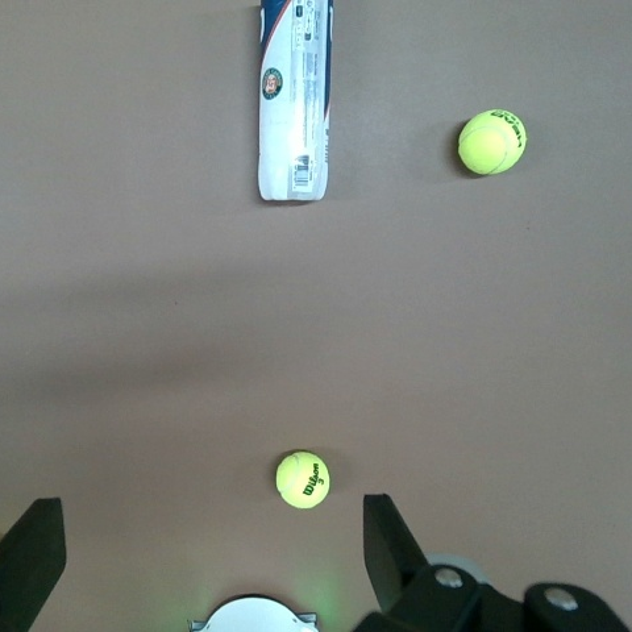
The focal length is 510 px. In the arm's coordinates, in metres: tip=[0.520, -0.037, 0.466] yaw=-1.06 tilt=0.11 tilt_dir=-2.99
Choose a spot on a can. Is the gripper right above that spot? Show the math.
Can: at (295, 98)
Going straight down, the gripper lands at: (250, 281)
Offset right in the image ≈ 0.048 m
Offset up in the image ≈ 0.197 m
Image right, in the arm's axes = (cos(yaw), sin(yaw)) = (cos(-1.06), sin(-1.06)) = (0.489, -0.872)
Image up, in the arm's axes = (-sin(yaw), cos(yaw)) = (0.872, 0.489)
Move = offset right × image right + offset up × image up = 0.048 × (0.489, -0.872) + 0.197 × (0.872, 0.489) = (0.195, 0.054) m
Goal = tip + move = (0.520, -0.037) + (0.195, 0.054) = (0.715, 0.017) m
Distance to move = √(0.195² + 0.054²) = 0.202 m
Lined up (within 0.02 m)? 0.202 ≥ 0.02, so no
